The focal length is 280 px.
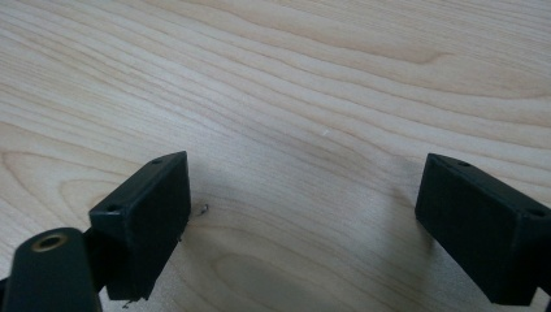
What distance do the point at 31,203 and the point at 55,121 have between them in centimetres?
3.7

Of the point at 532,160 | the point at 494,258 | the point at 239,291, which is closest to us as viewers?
the point at 494,258

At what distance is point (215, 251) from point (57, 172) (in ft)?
0.23

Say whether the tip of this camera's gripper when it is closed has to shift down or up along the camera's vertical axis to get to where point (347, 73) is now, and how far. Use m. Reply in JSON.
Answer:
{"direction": "up", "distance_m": 0.045}

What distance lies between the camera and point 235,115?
12.1 centimetres

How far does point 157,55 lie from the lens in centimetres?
13.8

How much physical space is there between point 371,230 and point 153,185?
7.2 centimetres

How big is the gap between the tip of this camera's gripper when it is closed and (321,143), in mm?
15

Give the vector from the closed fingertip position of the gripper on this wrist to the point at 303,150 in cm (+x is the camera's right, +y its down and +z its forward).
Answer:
(0.2, -0.9, 0.0)

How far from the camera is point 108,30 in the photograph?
146mm

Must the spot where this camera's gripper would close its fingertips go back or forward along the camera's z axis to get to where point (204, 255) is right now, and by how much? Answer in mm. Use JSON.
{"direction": "back", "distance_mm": 18}

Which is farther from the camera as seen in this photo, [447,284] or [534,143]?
[534,143]

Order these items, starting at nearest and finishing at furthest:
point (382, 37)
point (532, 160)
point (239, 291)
point (239, 291) < point (532, 160) < point (382, 37)

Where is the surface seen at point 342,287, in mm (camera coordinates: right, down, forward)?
(21, 42, 90)

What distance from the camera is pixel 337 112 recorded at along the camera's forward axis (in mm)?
121

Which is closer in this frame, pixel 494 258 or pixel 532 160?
pixel 494 258

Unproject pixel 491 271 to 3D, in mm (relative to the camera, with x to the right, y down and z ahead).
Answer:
(48, 26, 62)

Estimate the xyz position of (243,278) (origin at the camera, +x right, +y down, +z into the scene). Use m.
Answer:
(-0.010, 0.040, 0.091)

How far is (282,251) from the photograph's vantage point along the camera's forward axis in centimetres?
9.5

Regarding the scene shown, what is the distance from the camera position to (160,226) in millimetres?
71

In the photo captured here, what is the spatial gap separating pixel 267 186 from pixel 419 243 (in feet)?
0.18

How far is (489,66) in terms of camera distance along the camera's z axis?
13.2cm

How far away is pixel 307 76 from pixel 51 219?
0.12 metres

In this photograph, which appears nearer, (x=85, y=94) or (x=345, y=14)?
(x=85, y=94)

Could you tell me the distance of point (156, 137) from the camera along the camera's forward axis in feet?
0.38

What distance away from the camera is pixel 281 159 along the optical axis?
111mm
